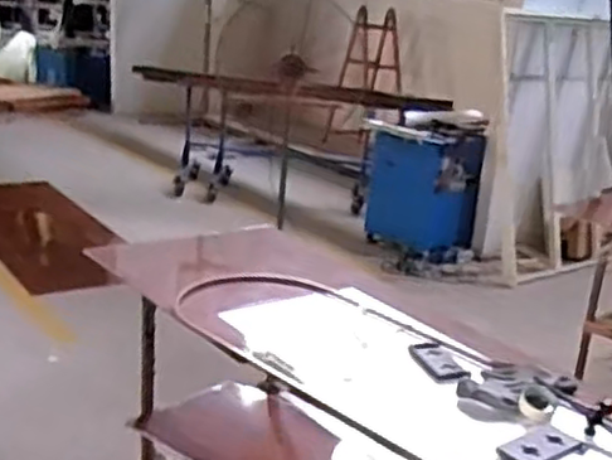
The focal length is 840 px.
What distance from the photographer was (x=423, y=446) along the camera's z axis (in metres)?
1.68

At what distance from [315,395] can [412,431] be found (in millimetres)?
281

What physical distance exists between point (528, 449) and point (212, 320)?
3.113 feet

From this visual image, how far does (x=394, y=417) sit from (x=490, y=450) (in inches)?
9.23

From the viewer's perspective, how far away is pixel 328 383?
1954 millimetres

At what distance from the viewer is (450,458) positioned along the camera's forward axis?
1632 millimetres

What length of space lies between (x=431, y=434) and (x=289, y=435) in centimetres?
122.3

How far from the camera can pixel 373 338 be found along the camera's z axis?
2.20 meters

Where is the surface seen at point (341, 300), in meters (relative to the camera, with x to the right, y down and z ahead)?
(0.102, 0.202, 2.378)

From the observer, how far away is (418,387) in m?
1.95

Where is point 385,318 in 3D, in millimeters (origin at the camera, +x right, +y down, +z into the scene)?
(217, 242, 2275)

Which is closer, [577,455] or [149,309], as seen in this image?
[577,455]

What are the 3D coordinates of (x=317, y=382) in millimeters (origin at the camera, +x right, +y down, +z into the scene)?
(28, 364, 1988)

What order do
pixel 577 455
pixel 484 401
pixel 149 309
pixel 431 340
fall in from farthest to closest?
pixel 149 309
pixel 431 340
pixel 484 401
pixel 577 455

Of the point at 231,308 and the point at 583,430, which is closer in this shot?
the point at 583,430

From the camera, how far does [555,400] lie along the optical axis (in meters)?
1.86

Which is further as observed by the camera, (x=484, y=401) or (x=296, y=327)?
(x=296, y=327)

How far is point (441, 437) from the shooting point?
1715 mm

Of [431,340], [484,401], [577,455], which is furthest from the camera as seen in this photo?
[431,340]

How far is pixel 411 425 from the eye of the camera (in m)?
1.77

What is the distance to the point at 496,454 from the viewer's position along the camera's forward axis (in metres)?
1.65

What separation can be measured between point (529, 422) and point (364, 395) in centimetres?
37.8

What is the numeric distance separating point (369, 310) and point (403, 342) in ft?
0.61
